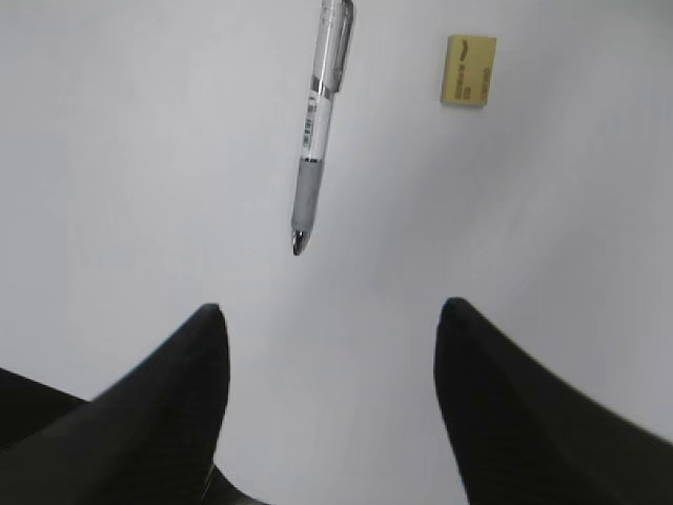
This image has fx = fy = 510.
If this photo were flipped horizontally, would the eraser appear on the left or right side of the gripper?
Left
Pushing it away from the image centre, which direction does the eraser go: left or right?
Right
